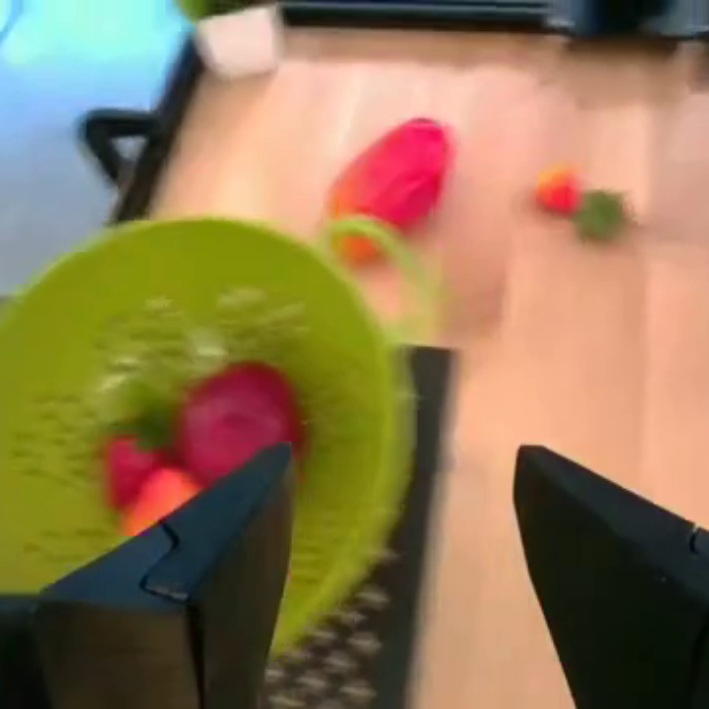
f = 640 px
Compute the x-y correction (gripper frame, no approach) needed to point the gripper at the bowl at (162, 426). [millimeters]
Left by 82 mm; down by 53 mm.

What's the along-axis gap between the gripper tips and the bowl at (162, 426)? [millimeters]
128 mm.

